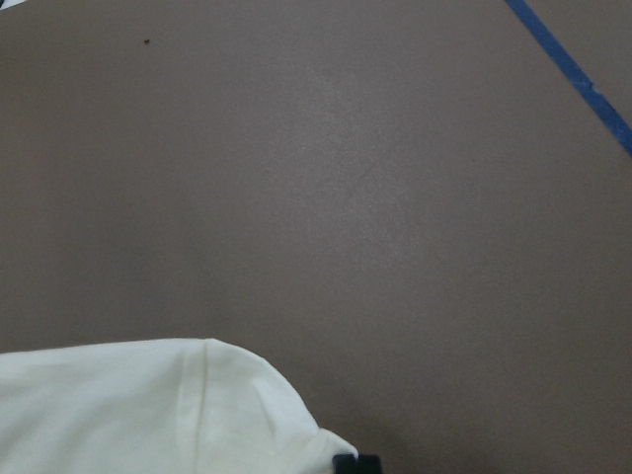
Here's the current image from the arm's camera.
distance from camera to the point at (436,127)?
Answer: about 24.3 cm
If I drew a straight line from the point at (173,284) to the point at (436,127), how long would it be?
Answer: about 15.8 cm
Q: distance between the point at (438,338) and the point at (181,237)?
Answer: about 13.4 cm
Could you check if the point at (273,326) is closer to the camera than 10 cm? Return a boolean.
Answer: false
The point at (438,338) is less than 9 cm from camera, true? Return a boolean.
Answer: false
